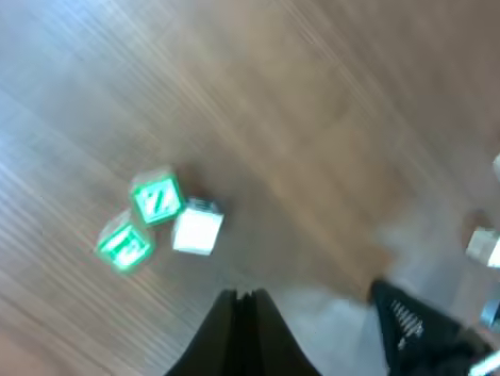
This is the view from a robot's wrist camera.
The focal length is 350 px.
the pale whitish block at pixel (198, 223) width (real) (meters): 0.03
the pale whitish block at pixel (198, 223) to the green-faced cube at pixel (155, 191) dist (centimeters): 4
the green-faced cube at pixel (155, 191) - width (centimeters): 3
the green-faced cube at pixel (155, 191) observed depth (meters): 0.24
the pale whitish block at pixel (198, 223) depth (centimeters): 26
